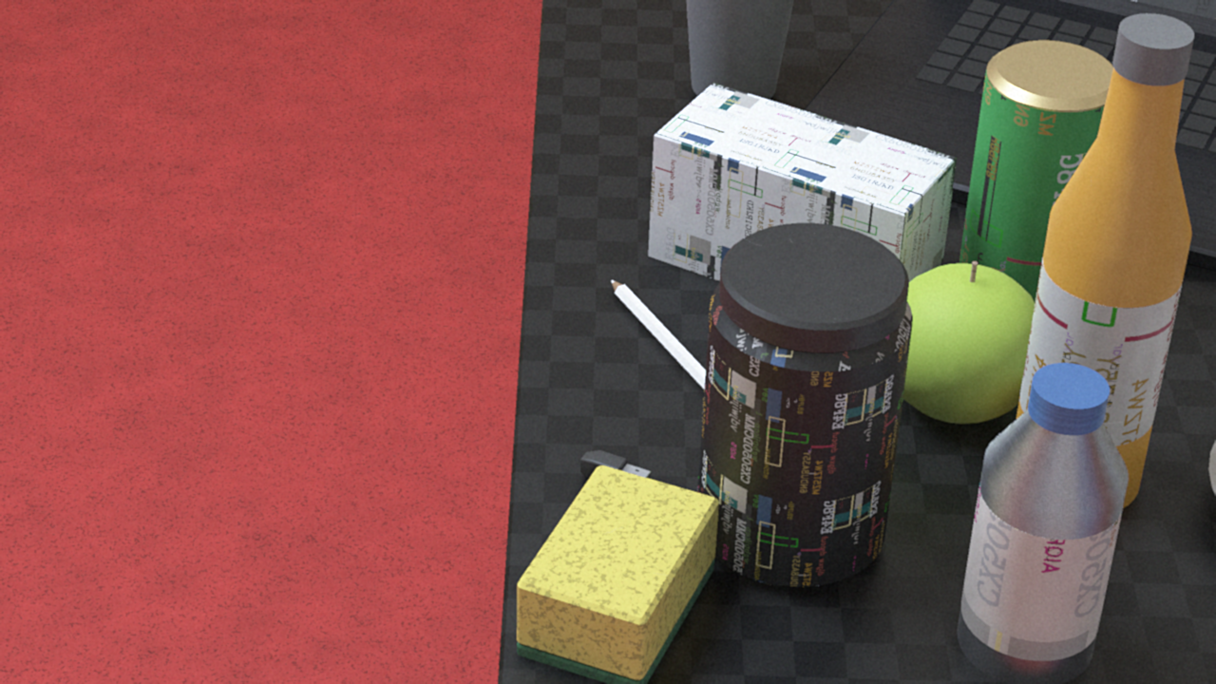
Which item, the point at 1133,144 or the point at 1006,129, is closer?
the point at 1133,144

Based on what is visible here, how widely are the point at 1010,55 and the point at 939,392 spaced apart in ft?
0.613

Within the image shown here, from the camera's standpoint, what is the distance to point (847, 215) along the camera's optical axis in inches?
45.35

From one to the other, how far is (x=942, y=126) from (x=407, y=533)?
118.1cm

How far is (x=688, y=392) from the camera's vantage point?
113.8cm

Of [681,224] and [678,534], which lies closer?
[678,534]

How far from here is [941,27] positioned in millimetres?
1421

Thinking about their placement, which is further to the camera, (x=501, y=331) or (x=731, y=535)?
(x=501, y=331)

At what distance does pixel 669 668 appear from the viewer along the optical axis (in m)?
0.983

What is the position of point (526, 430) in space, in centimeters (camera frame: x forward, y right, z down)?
(111.0, -3.8, 4.2)

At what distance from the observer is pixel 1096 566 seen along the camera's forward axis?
95.0 cm

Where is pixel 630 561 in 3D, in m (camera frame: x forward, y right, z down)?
(0.976, 0.009, 0.090)

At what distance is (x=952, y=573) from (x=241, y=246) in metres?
1.877

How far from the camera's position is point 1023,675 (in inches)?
38.48

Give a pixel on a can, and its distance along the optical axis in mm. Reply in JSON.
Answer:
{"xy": [1030, 150], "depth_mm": 1148}

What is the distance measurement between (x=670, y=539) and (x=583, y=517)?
0.126 ft

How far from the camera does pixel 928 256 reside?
1.190 metres

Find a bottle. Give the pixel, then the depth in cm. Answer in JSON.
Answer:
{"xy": [1044, 534], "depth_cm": 93.3}

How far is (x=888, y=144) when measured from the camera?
46.71 inches
